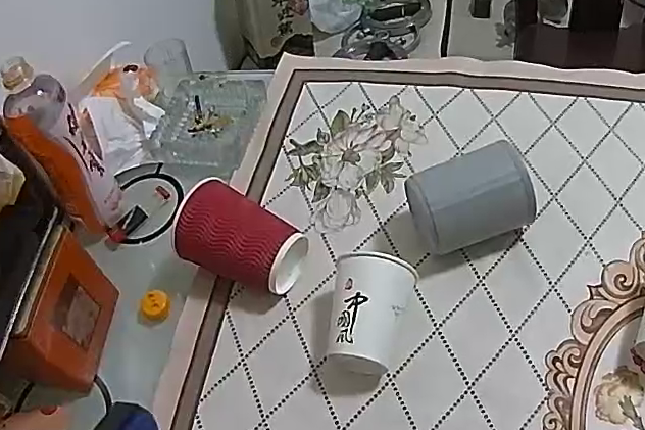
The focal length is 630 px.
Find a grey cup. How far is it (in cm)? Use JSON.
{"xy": [469, 198], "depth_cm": 55.4}
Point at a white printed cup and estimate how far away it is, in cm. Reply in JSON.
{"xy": [367, 314], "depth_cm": 50.8}
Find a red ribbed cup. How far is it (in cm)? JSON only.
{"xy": [237, 237], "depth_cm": 54.9}
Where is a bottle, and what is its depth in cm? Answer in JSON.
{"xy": [61, 145], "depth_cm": 54.6}
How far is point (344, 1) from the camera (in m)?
1.28
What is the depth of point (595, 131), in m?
0.69
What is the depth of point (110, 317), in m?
0.58
